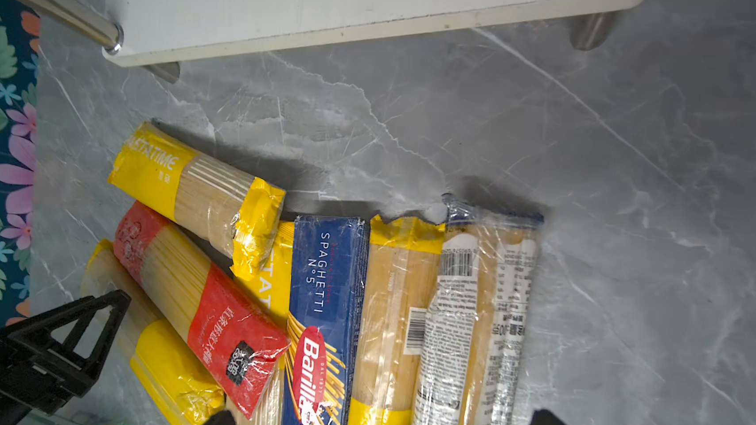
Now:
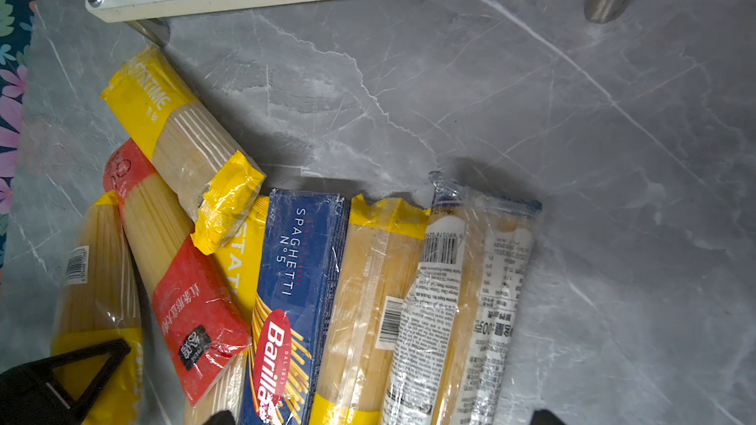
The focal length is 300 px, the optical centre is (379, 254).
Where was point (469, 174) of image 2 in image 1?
[476, 191]
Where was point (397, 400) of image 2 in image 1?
[428, 399]
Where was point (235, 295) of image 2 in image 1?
[268, 313]
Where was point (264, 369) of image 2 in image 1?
[303, 381]
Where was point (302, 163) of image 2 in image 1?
[319, 187]
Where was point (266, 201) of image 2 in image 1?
[290, 226]
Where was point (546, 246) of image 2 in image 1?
[549, 252]
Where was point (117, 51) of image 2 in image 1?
[127, 88]
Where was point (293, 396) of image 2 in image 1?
[331, 402]
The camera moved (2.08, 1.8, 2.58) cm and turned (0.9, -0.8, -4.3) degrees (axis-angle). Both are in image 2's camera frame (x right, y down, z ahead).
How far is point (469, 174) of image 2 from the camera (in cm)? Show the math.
Match in image 1: (476, 191)
Lens distortion: small
Without the rotation = (476, 191) rotated by (-0.9, 0.8, 4.3) degrees = (485, 203)
Shift in y = 203 − 174 = 29 px
Pixels from centre = 203 − 254 = -51 px
Depth = (focal length × move down − pixels from centre × move ahead) ÷ shift = (300 × 1.8 − (-51) × 2.58) ÷ 29 = (540 − (-131.58)) ÷ 29 = 671.58 ÷ 29 = 23.2 cm
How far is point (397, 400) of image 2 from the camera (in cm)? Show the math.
Match in image 1: (428, 399)
Lens distortion: small, but non-square pixels can throw off triangulation
Depth ≈ 20.6 cm
